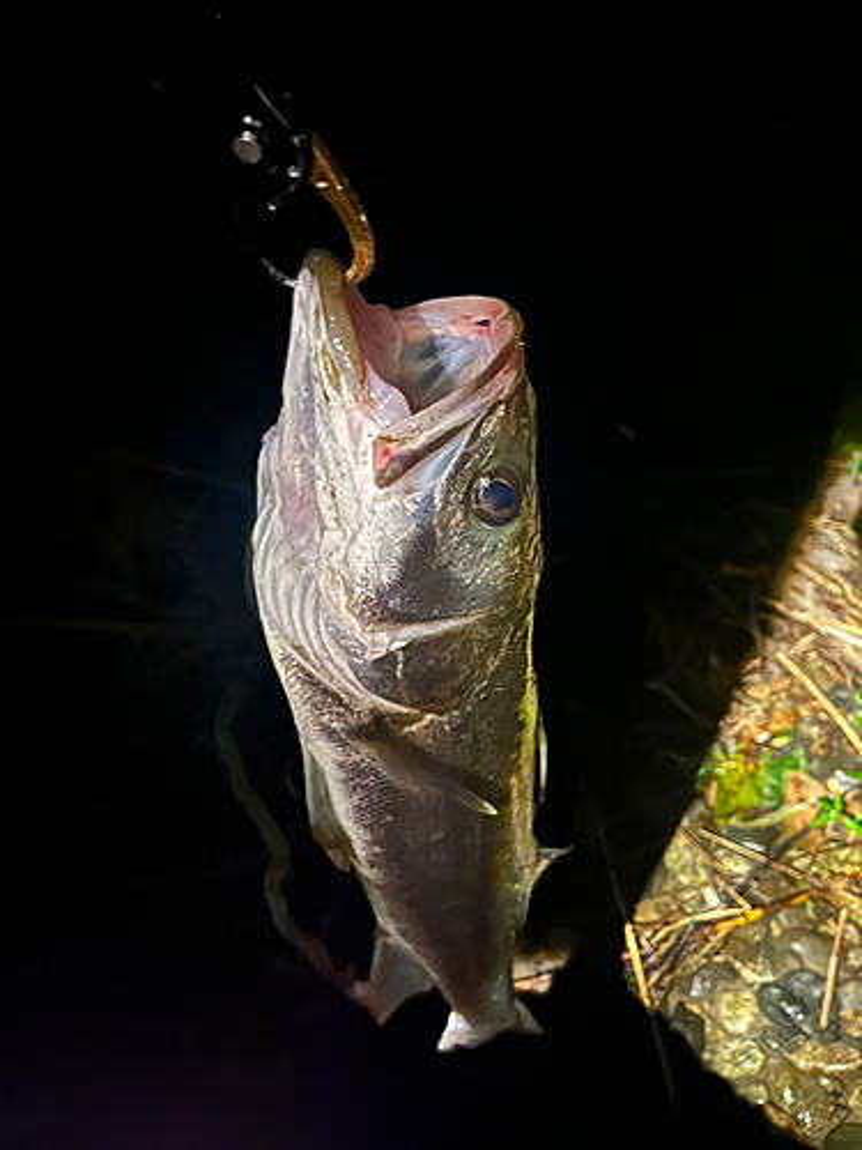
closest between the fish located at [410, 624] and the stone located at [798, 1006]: The fish
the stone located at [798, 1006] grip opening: 5 cm
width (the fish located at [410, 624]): 9 cm
